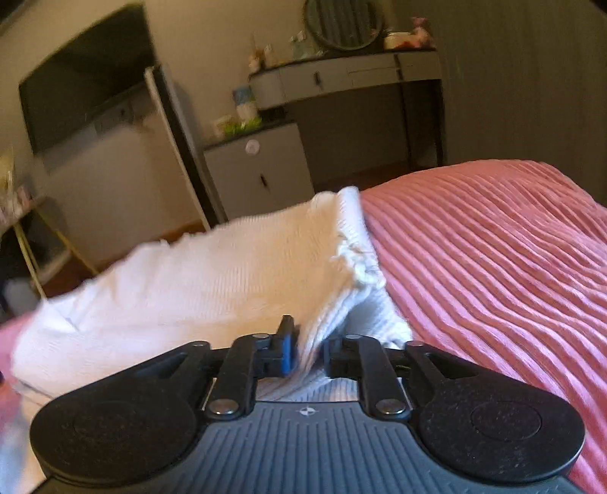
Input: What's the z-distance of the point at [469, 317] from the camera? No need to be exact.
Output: 14 cm.
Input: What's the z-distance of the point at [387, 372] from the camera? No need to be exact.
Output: 7 cm.
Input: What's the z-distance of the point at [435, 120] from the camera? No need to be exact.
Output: 122 cm.
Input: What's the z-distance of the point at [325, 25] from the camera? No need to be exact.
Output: 108 cm.
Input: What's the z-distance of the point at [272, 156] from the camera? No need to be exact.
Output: 107 cm.
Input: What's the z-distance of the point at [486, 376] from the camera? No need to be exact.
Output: 6 cm.
